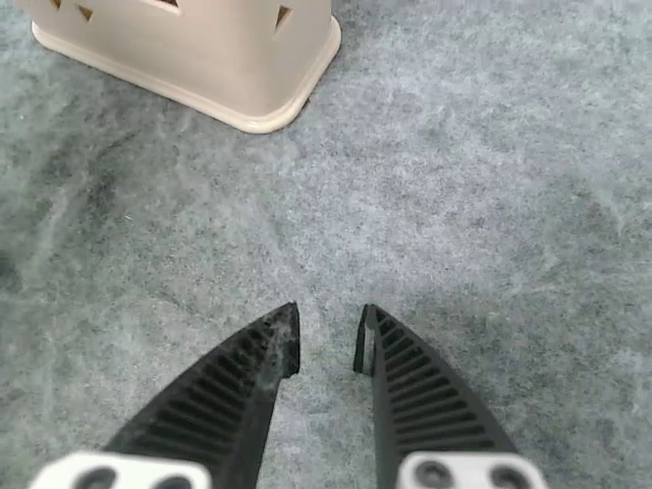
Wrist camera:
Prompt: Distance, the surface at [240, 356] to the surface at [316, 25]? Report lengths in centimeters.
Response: around 14.4 centimeters

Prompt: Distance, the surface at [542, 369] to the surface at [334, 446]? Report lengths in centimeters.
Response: around 7.5 centimeters

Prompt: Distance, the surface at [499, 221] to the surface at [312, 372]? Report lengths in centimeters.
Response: around 9.1 centimeters

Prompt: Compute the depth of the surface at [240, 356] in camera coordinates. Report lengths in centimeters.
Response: around 10.5 centimeters

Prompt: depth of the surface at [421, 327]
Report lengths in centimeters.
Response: around 16.4 centimeters

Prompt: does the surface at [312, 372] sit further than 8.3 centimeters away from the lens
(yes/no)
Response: yes

